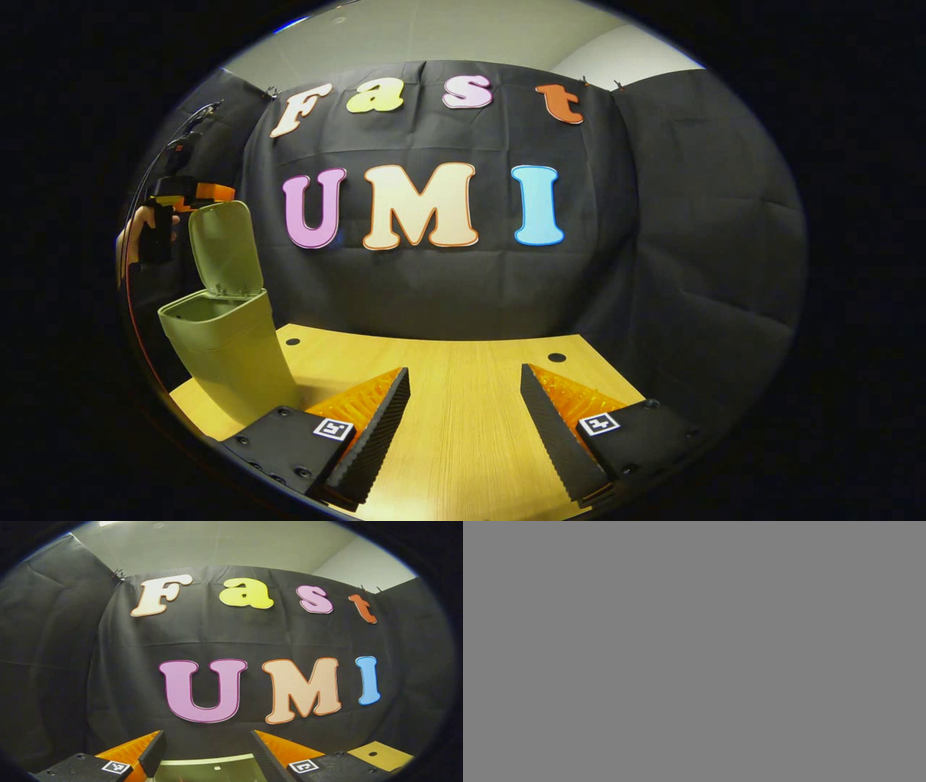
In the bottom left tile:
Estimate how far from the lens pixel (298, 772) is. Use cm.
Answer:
Its depth is about 5.9 cm.
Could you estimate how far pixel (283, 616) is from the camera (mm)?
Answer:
706 mm or so.
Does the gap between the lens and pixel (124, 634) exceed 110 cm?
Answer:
no
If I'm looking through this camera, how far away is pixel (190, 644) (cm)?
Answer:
It's about 62.7 cm away.
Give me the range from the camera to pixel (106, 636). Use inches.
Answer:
It's about 24.5 in away.
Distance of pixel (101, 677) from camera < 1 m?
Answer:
yes
